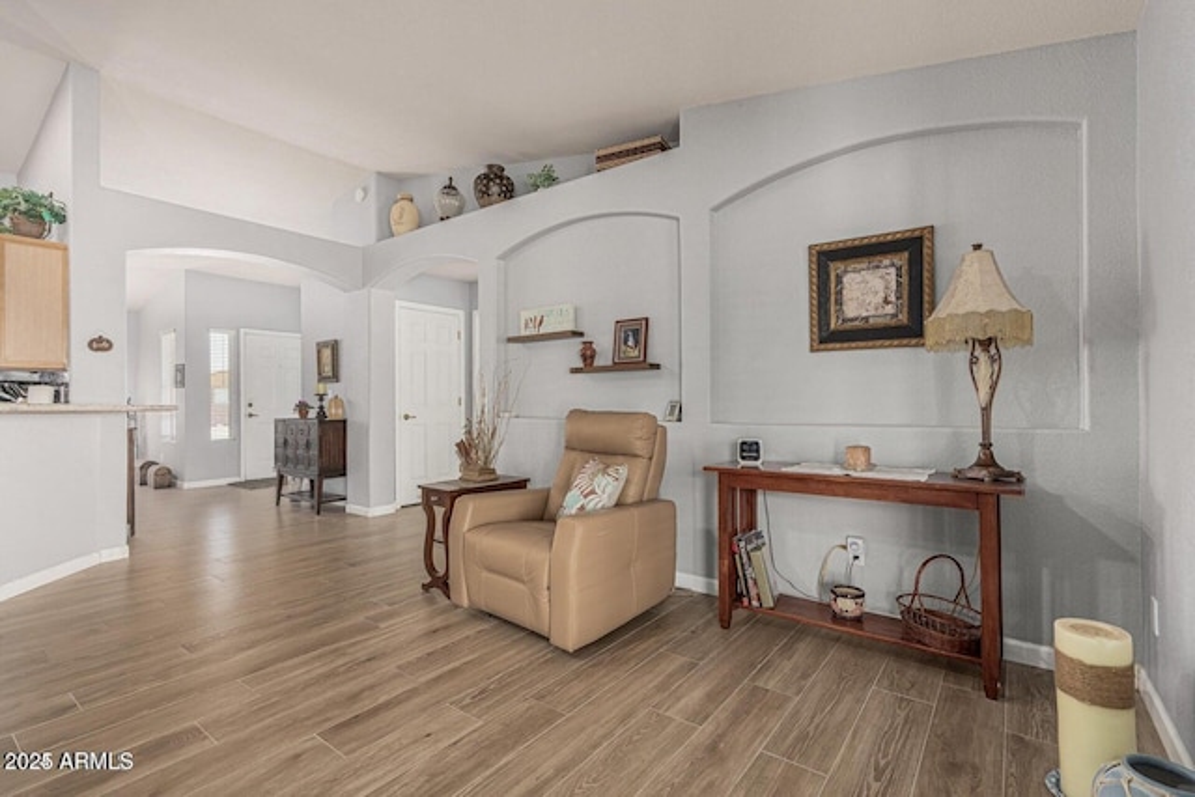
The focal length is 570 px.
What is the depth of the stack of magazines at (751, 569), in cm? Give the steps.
Endpoints: (747, 531), (761, 608)
Real size: about 38.6 cm
Size in pixels = sqrt((761 - 747)^2 + (608 - 531)^2) = 78 px
Depth = focal length * real size / size in pixels = 570 * 38.6 / 78 = 282.1 cm
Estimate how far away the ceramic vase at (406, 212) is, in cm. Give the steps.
Endpoints: (403, 194), (403, 234)
Real size: about 37.4 cm
Size in pixels = 234 - 194 = 40 px
Depth = focal length * real size / size in pixels = 570 * 37.4 / 40 = 533.0 cm
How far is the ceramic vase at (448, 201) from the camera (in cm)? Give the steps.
Endpoints: (450, 176), (450, 219)
Real size: about 37.0 cm
Size in pixels = 219 - 176 = 43 px
Depth = focal length * real size / size in pixels = 570 * 37.0 / 43 = 490.5 cm
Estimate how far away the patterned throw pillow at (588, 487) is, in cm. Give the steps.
Endpoints: (557, 515), (627, 465)
Real size: about 42.9 cm
Size in pixels = sqrt((627 - 557)^2 + (515 - 465)^2) = 86 px
Depth = focal length * real size / size in pixels = 570 * 42.9 / 86 = 284.3 cm
